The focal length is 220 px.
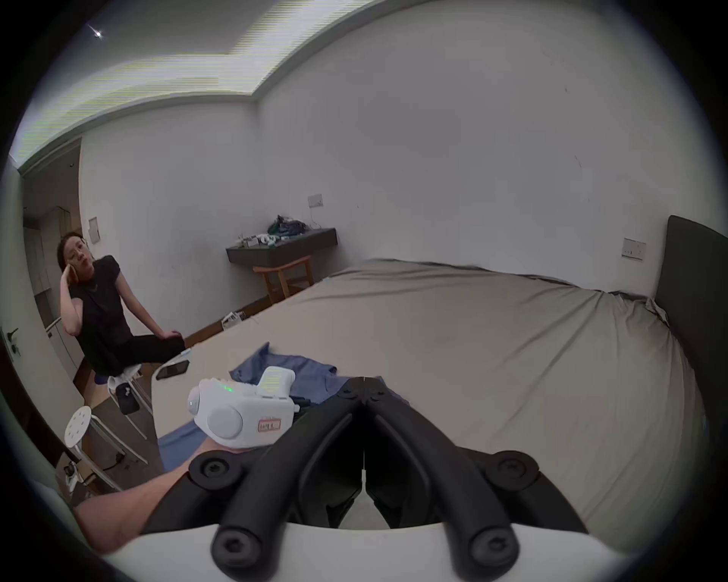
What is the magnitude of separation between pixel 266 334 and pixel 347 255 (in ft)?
3.446

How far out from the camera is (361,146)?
4.015ft

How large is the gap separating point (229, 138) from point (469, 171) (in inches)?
86.33

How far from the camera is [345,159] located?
1332 millimetres

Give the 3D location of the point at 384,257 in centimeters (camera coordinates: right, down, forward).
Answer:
(14.4, -24.2, 149.3)

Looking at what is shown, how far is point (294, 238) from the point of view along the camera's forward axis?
4.674 ft

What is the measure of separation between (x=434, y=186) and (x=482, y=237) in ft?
1.271

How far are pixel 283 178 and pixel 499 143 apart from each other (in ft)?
5.852

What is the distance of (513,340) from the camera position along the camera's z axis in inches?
21.52

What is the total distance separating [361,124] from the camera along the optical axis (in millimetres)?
1146

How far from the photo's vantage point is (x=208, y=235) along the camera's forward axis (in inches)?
65.19

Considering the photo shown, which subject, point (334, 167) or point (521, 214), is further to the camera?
point (334, 167)

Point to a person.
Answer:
(102, 311)

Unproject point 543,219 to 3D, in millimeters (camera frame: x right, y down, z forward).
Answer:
(898, -360, 793)

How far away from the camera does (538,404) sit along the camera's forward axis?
0.335 m

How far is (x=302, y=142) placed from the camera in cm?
147.8

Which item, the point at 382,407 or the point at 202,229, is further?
the point at 202,229

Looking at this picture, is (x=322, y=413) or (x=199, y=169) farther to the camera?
(x=199, y=169)

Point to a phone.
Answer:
[173, 370]

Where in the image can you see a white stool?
[79, 425]
